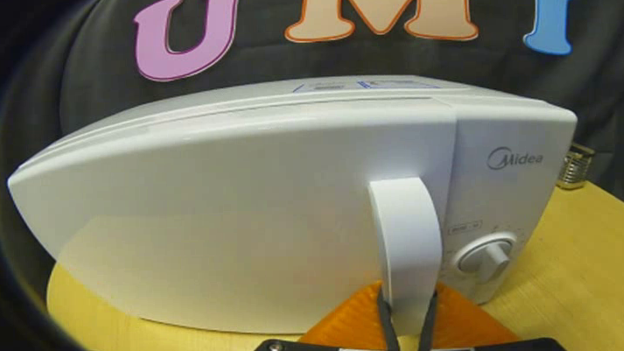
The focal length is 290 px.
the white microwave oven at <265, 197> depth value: 12 cm
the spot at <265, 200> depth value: 12 cm
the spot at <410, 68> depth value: 49 cm
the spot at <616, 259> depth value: 18 cm
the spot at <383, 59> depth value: 48 cm
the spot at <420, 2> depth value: 40 cm
